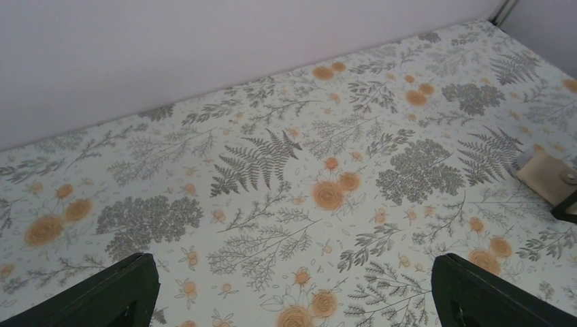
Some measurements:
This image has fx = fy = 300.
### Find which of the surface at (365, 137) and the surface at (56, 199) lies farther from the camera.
The farther one is the surface at (365, 137).

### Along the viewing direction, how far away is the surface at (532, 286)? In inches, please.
It's roughly 14.6 inches from the lens.

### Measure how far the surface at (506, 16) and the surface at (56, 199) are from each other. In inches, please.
They're about 40.8 inches apart.

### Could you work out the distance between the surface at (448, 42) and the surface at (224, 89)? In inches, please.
About 20.4 inches.

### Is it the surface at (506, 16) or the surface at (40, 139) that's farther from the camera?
The surface at (506, 16), it's more distant.

